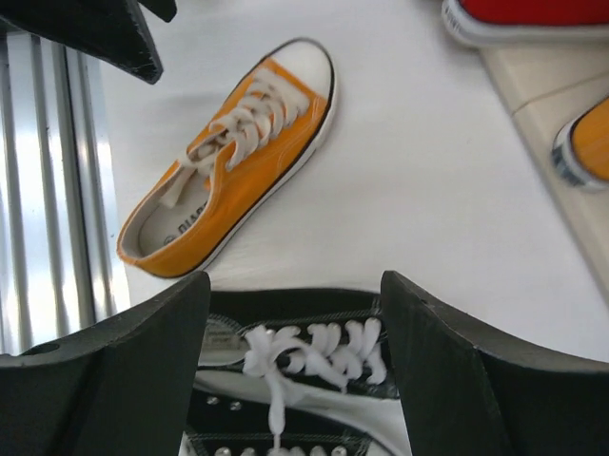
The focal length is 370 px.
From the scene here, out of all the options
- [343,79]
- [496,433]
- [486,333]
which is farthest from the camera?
[343,79]

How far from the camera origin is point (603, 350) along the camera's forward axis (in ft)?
1.091

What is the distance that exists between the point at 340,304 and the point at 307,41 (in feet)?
0.750

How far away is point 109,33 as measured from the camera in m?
0.193

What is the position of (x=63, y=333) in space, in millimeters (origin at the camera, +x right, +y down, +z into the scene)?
(-202, 86, 309)

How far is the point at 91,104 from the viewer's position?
348mm

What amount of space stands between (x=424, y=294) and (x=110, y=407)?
0.090 m

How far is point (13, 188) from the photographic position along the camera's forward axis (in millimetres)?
326

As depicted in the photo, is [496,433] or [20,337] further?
[20,337]

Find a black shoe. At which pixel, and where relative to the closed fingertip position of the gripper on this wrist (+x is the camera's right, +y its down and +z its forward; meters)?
(304, 351), offset (0.004, 0.057, 0.089)

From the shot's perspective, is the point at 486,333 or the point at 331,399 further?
the point at 331,399

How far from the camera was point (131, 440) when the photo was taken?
0.263 ft

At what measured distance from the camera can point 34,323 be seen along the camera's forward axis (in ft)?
1.008

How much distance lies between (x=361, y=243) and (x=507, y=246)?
138 millimetres

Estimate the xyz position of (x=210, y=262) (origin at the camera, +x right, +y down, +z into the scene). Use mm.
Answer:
(-79, 27, 317)

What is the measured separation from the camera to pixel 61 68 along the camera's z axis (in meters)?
0.354

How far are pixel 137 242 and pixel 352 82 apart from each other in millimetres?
249

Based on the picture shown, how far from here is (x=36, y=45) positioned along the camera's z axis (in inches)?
13.94
